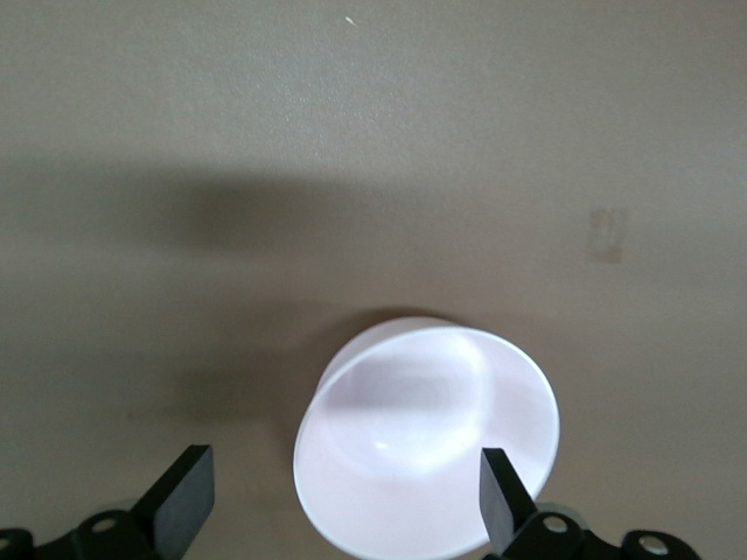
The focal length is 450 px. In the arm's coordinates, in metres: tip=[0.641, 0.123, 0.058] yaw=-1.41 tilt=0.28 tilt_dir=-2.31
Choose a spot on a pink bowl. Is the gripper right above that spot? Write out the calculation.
Pink bowl: at (426, 448)
Where the gripper would land: (333, 373)
Gap right in the picture ≈ 0.048 m
Gap up in the picture ≈ -0.051 m
Picture right, in the arm's axes = (cos(yaw), sin(yaw)) = (cos(-1.41), sin(-1.41)) = (0.160, -0.987)
Picture up, in the arm's axes = (-sin(yaw), cos(yaw)) = (0.987, 0.160)
Move = gap right × picture right + gap up × picture up = 0.048 × (0.160, -0.987) + (-0.051) × (0.987, 0.160) = (-0.043, -0.056) m
Goal = tip + move = (0.641, 0.123) + (-0.043, -0.056) = (0.598, 0.067) m
Distance to move = √((-0.043)² + (-0.056)²) = 0.071 m
Lined up (within 0.02 m)? 0.071 ≥ 0.02, so no
